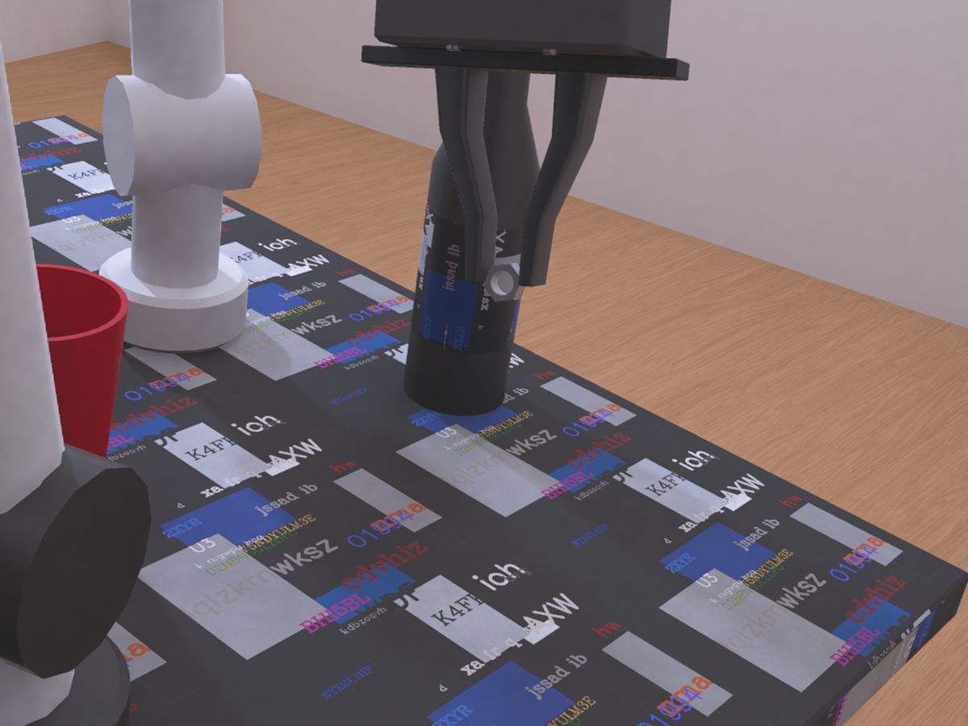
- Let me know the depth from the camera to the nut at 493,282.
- 503 millimeters.
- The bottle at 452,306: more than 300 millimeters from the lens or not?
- Yes.
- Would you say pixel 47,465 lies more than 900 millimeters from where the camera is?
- No.
